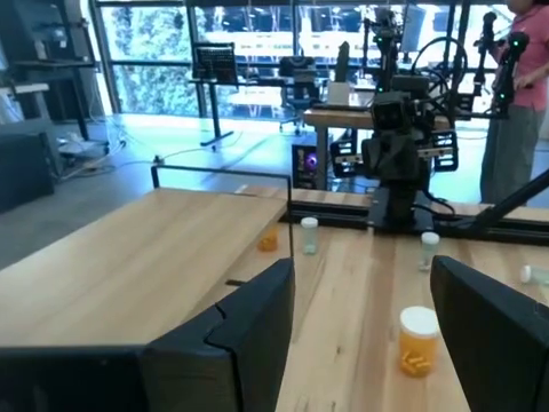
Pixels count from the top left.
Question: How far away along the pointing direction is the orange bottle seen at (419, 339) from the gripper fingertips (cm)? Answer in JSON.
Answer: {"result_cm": 22.0}

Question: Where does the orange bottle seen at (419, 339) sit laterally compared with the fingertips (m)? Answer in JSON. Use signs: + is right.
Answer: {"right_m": 0.083}

